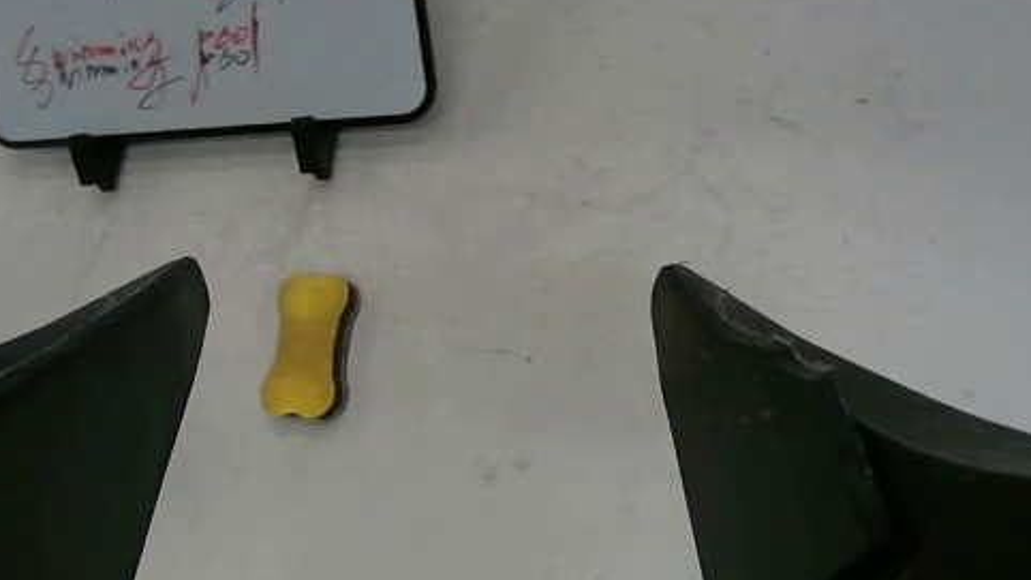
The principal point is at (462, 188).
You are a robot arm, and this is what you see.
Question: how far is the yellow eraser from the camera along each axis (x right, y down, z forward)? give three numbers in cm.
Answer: [-7.4, 5.9, 42.6]

